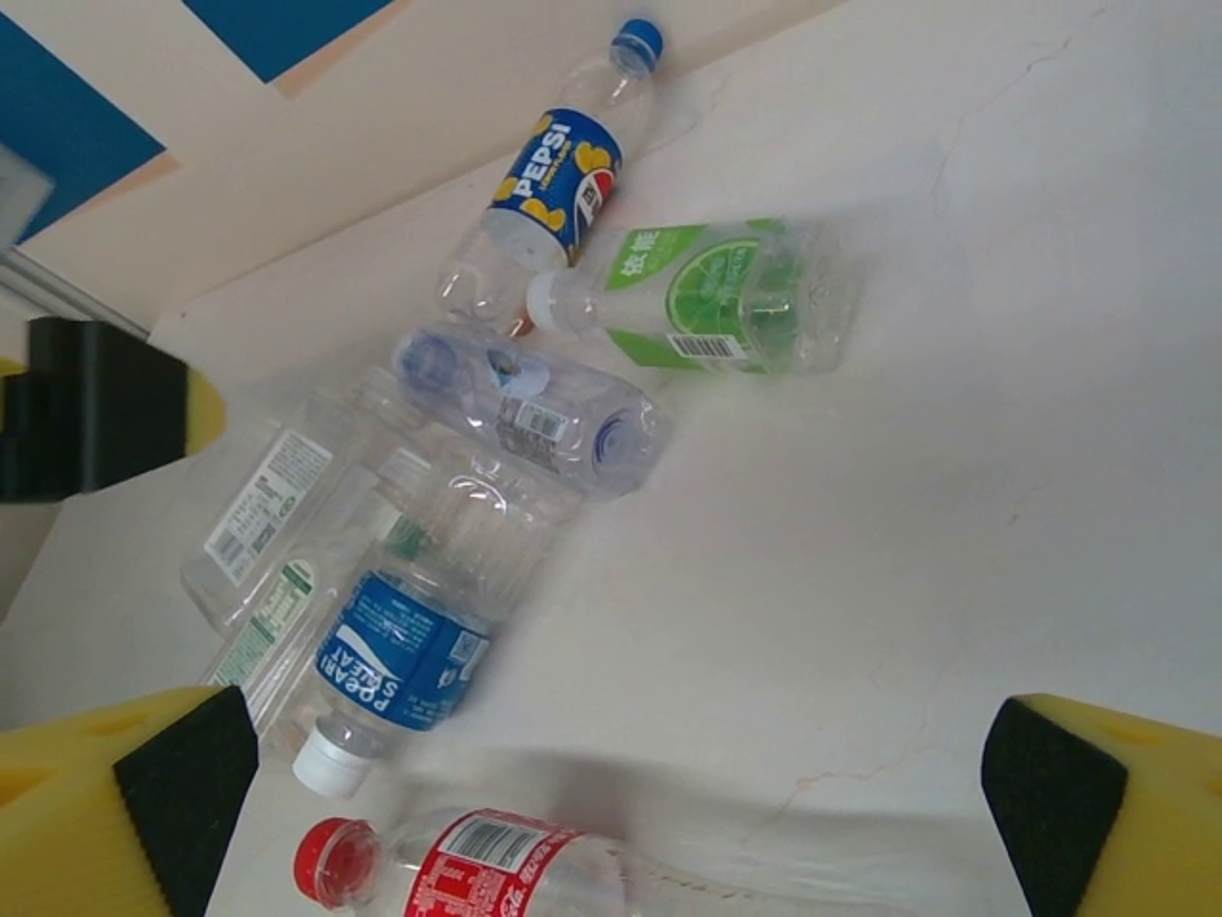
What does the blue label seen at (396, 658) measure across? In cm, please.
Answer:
6.0
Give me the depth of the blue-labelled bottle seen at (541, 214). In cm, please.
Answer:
41.7
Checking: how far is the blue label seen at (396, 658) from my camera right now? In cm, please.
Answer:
30.2
